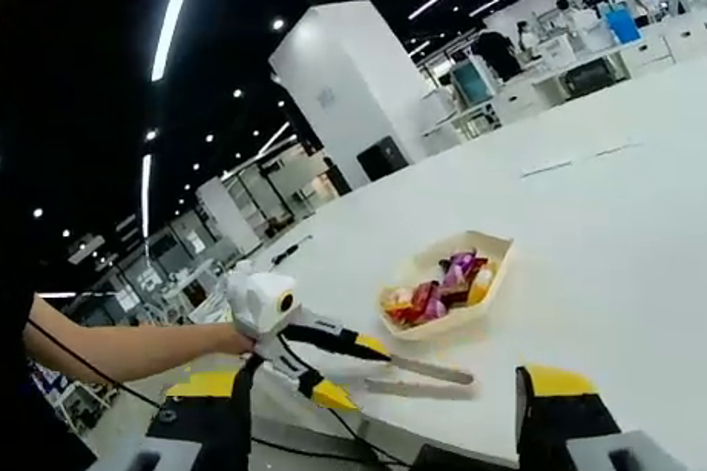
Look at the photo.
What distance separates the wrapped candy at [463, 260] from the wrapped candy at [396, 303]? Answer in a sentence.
The distance of the wrapped candy at [463, 260] from the wrapped candy at [396, 303] is about 0.108 metres.
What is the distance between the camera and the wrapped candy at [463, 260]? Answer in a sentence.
From the viewpoint of this photo, the wrapped candy at [463, 260] is 0.424 metres away.
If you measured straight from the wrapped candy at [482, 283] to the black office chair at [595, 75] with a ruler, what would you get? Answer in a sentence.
Measured point to point, the wrapped candy at [482, 283] and the black office chair at [595, 75] are 3.386 metres apart.
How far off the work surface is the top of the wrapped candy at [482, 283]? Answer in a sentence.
Measured up from the work surface, the highest point of the wrapped candy at [482, 283] is at 0.036 metres.
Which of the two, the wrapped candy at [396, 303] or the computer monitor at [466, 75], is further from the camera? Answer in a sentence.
Comparing the wrapped candy at [396, 303] with the computer monitor at [466, 75], the object at greater depth is the computer monitor.
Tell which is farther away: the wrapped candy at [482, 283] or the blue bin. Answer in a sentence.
As for the wrapped candy at [482, 283] and the blue bin, the farther away is the blue bin.
